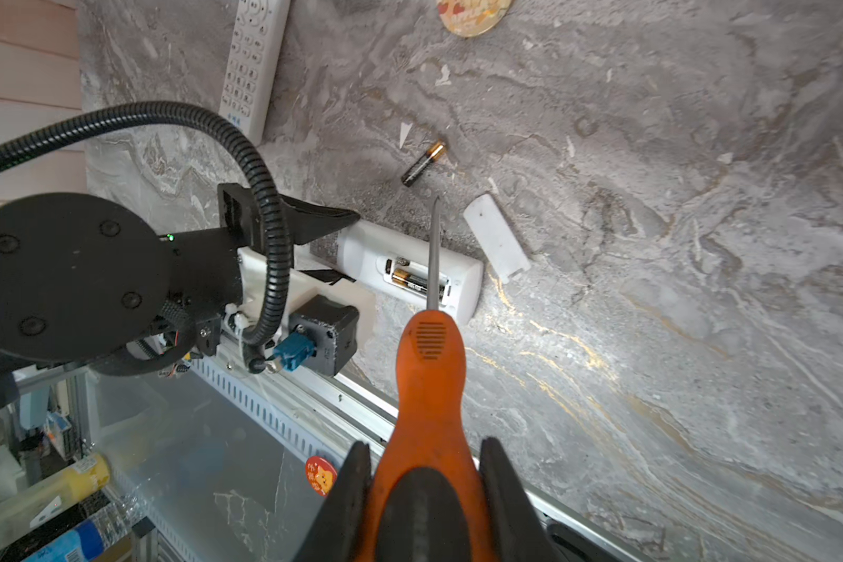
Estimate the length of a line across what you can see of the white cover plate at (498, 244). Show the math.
Actual size ~ 5.8 cm
Edges: (474, 199), (516, 272)
Size in pixels = sqrt((516 - 474)**2 + (272 - 199)**2) = 84 px
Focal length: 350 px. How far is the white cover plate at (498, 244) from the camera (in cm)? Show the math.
Distance from the camera = focal length * actual size / size in pixels = 350 * 5.8 / 84 = 24.2 cm
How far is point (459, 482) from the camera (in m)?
0.07
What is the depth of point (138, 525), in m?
0.65
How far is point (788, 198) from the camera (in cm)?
18.4
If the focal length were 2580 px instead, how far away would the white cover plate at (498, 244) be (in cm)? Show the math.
Distance from the camera = focal length * actual size / size in pixels = 2580 * 5.8 / 84 = 178.1 cm
